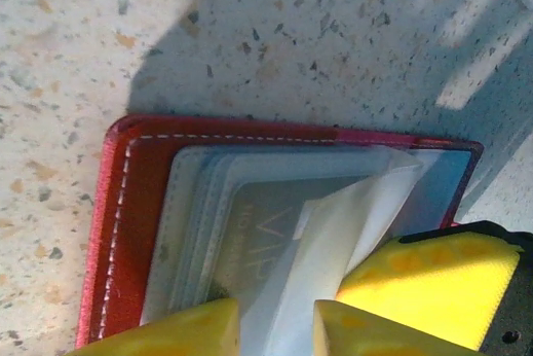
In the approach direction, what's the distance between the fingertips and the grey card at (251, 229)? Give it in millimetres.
7 mm

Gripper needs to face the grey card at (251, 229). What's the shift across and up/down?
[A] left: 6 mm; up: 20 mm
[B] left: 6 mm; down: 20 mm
A

